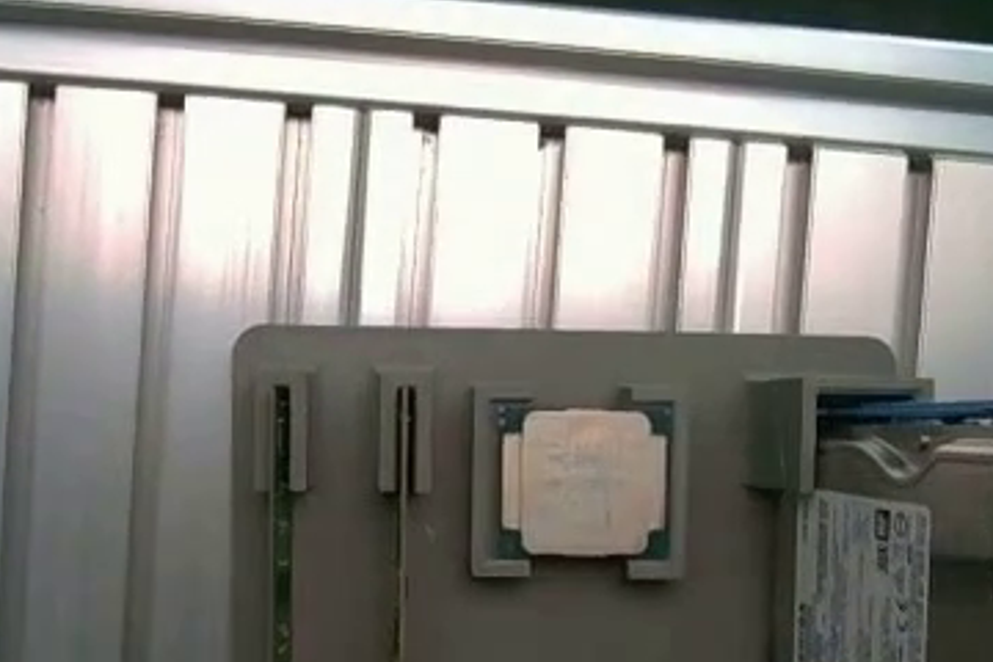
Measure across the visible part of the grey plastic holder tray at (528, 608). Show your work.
True span ~ 16.8 cm
Endpoints: (233, 608), (770, 608)
Apparent span = 770 - 233 = 537 px
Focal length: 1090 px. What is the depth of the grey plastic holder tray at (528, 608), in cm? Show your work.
Depth = focal length * true span / apparent span = 1090 * 16.8 / 537 = 34.1 cm
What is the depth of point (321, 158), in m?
0.340
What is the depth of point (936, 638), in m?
0.240
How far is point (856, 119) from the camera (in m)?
0.346
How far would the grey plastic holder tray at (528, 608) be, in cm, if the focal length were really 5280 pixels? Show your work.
Depth = focal length * true span / apparent span = 5280 * 16.8 / 537 = 165.2 cm
